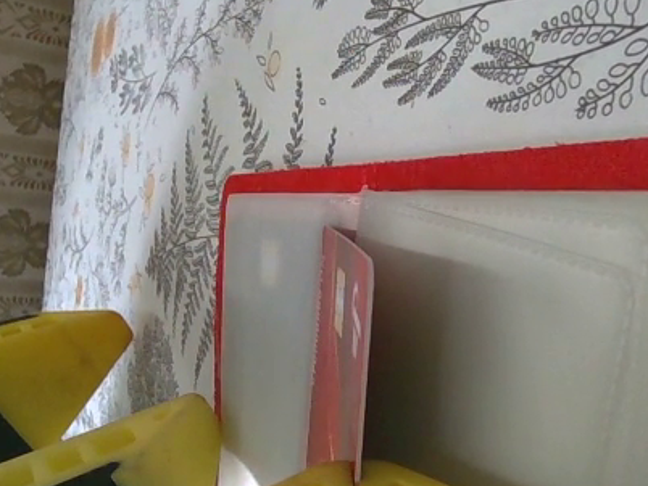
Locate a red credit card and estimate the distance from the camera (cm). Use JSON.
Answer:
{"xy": [342, 337], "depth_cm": 10.8}

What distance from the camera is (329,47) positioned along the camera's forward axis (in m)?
0.152

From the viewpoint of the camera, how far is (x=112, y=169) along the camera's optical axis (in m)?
0.359

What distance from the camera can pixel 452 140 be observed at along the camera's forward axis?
110mm

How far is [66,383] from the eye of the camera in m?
0.250

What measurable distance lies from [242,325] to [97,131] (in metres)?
0.281

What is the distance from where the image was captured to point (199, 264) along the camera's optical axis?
22.0 centimetres

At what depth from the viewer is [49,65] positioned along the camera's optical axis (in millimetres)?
620

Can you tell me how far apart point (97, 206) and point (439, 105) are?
313mm

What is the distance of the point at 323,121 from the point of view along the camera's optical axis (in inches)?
5.96

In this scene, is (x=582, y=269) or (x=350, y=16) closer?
(x=582, y=269)

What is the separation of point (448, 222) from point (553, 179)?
0.019 meters

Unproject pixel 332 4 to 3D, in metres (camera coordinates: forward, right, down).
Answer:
(0.152, 0.002, -0.057)

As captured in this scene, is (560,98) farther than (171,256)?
No

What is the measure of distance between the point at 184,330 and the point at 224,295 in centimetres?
5.9

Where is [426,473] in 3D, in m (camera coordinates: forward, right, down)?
(0.101, 0.017, 0.038)

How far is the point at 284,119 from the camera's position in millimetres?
169

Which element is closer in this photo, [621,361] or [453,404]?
[621,361]
